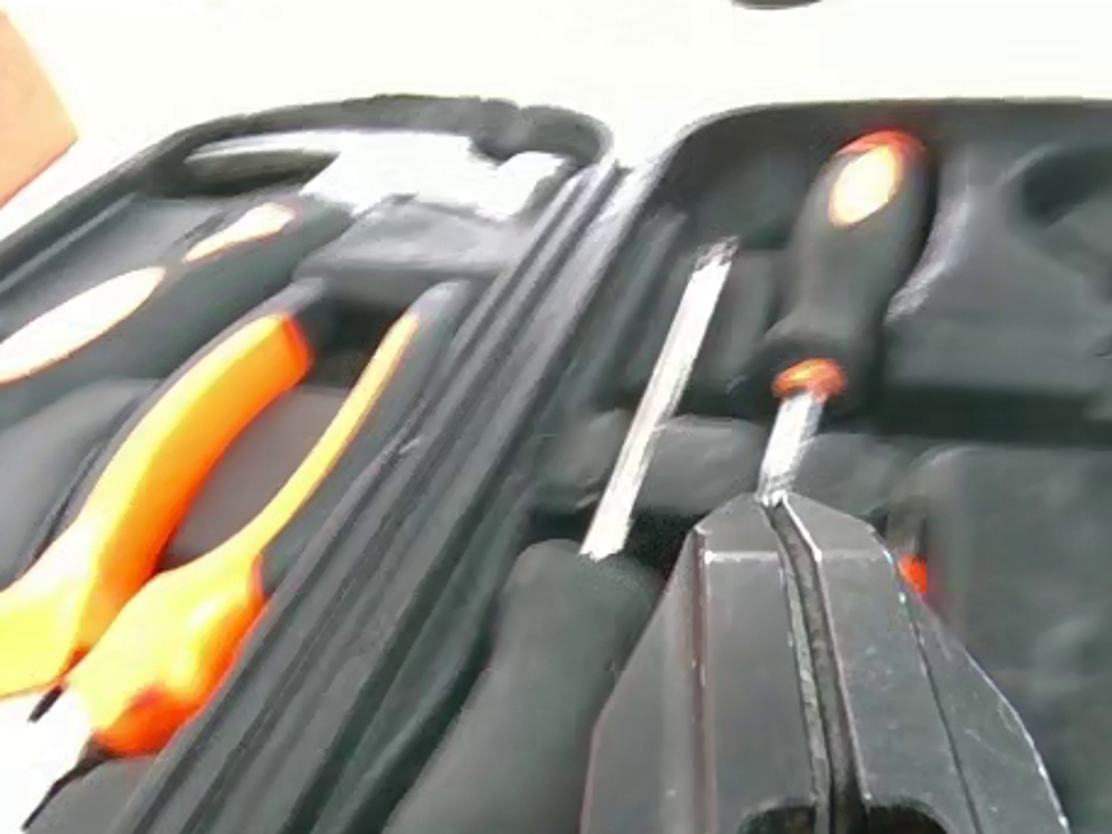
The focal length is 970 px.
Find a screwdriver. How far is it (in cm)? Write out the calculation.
Location: (857, 232)
Endpoints: (783, 298), (877, 333)
Size in pixels = √((877 − 783)² + (333 − 298)²) = 100 px
Real size ≈ 1.9 cm
Depth = focal length × real size / size in pixels = 970 × 1.9 / 100 = 18.4 cm
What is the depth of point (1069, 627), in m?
0.128
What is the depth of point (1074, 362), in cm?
16.0
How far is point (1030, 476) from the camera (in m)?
0.151
